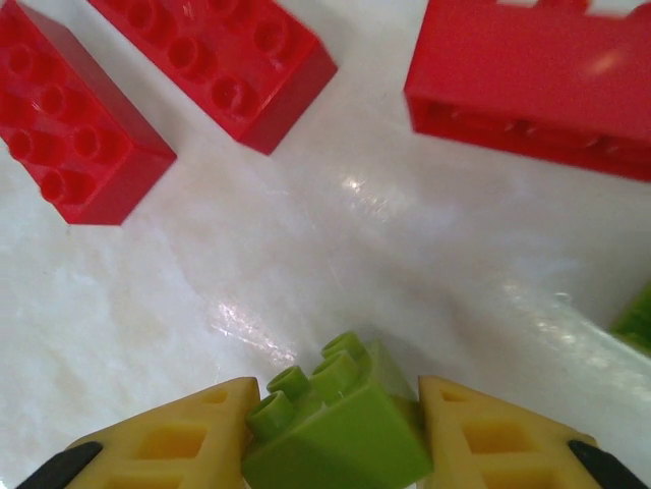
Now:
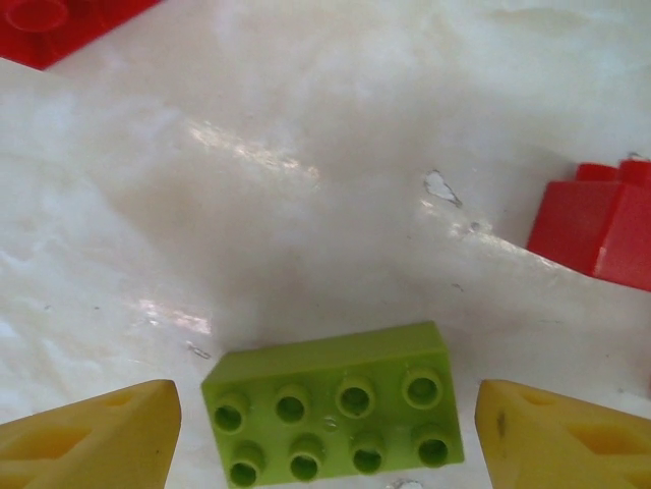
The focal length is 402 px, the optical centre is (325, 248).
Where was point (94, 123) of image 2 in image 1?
[470, 244]
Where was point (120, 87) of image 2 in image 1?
[518, 218]
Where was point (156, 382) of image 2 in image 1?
on the gripper
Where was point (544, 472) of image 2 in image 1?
on the gripper
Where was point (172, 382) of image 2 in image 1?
on the gripper
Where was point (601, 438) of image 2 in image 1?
on the gripper
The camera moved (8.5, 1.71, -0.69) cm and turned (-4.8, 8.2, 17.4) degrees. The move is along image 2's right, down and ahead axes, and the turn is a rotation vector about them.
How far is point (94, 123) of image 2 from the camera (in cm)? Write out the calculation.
Same point in image 1: (470, 244)
Lens distortion: small
Without the rotation = (470, 244) rotated by (4.8, -8.2, -17.4) degrees = (397, 178)
Shift in x = 397 - 94 = 303 px
Pixels from centre = 397 - 325 = 72 px
Depth = (focal length * move right - pixels from centre * move ahead) / shift = (402 * 8.5 - 72 * (-0.69)) / 303 = (3417 - (-49.68)) / 303 = 3466.68 / 303 = 11.4 cm
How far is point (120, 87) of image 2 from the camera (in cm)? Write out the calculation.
Same point in image 1: (518, 218)
Lens distortion: small
Without the rotation = (518, 218) rotated by (4.8, -8.2, -17.4) degrees = (433, 141)
Shift in x = 433 - 120 = 313 px
Pixels from centre = 433 - 325 = 108 px
Depth = (focal length * move right - pixels from centre * move ahead) / shift = (402 * 8.5 - 108 * (-0.69)) / 313 = (3417 - (-74.52)) / 313 = 3491.52 / 313 = 11.2 cm
